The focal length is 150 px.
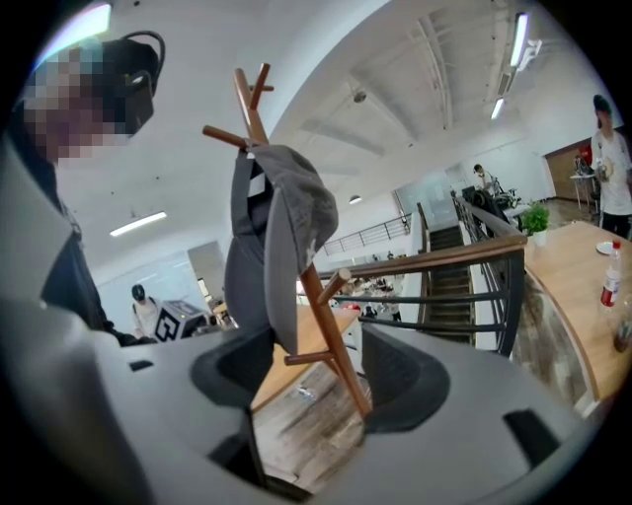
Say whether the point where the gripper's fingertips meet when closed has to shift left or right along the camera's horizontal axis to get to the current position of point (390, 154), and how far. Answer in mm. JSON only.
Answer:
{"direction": "right", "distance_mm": 2569}

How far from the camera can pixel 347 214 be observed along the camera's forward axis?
6929mm

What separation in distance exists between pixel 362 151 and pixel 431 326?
498.4 centimetres

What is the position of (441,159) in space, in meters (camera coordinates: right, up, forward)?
(4.127, 3.033, 3.549)

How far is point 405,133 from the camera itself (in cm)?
334.1

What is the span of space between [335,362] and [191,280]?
437.0cm

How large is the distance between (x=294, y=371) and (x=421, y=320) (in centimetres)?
376.8

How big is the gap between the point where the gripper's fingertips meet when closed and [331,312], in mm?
143

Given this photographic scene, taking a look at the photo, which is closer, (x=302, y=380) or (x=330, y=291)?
(x=330, y=291)

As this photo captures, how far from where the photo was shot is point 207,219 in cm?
342.7

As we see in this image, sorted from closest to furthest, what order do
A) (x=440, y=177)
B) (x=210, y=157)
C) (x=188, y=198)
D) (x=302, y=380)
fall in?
1. (x=302, y=380)
2. (x=210, y=157)
3. (x=188, y=198)
4. (x=440, y=177)

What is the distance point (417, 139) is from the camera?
3.526 m

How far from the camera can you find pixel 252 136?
0.208m

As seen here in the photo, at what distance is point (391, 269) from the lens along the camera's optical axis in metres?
0.681

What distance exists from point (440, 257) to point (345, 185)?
5950 millimetres

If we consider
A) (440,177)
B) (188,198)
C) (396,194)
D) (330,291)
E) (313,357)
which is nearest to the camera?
(330,291)

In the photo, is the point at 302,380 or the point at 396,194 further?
the point at 396,194

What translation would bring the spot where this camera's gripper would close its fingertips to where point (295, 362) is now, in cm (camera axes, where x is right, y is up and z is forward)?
(-2.5, -12.3, 9.8)

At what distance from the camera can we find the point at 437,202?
4.399m

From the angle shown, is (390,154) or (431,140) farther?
(390,154)

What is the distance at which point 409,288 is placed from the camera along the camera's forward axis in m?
2.908

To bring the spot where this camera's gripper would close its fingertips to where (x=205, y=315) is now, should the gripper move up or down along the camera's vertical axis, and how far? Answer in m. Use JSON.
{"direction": "down", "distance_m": 0.062}

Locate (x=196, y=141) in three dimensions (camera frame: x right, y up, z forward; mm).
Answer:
(-1975, 1823, 1726)

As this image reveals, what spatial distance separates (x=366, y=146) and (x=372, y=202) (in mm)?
2613

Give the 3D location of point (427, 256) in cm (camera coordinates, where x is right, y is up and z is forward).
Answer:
(48.2, -2.3, 56.0)

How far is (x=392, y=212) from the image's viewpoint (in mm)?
5588

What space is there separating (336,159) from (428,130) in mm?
3073
